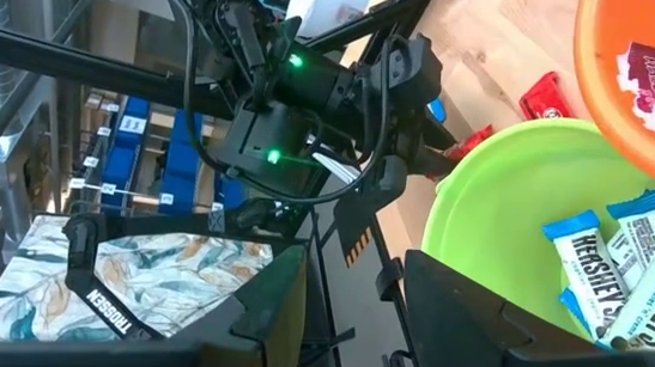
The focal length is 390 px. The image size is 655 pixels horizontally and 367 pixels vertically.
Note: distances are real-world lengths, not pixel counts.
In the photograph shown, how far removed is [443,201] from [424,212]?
19.6 centimetres

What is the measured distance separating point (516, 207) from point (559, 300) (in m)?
0.078

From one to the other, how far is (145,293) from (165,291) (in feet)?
0.341

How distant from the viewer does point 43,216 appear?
221.9 centimetres

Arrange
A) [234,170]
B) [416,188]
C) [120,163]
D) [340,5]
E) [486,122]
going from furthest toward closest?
1. [120,163]
2. [340,5]
3. [416,188]
4. [486,122]
5. [234,170]

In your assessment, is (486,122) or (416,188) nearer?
(486,122)

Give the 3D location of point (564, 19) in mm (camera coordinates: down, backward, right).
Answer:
(-135, -325, 196)

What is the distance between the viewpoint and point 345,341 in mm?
2155

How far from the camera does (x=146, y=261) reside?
219.8 cm

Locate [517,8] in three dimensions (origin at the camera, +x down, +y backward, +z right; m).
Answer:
(-0.166, -0.374, 0.181)

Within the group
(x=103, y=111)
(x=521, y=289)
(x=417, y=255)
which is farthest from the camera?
(x=103, y=111)

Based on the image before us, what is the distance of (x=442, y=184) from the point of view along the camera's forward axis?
0.824 feet

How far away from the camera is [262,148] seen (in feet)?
1.001

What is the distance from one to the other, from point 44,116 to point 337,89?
457.5cm

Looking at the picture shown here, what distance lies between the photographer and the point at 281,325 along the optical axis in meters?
0.068

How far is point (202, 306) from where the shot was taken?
209.2 cm

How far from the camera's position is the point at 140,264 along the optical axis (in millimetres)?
2164

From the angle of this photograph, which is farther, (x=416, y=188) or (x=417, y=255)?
(x=416, y=188)

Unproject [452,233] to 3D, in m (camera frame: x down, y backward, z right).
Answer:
(0.034, -0.258, 0.083)

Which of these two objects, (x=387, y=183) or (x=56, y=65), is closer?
(x=387, y=183)

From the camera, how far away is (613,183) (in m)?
0.225

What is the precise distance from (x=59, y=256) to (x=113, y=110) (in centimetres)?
219.2

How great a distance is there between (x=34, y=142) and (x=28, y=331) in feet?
10.095
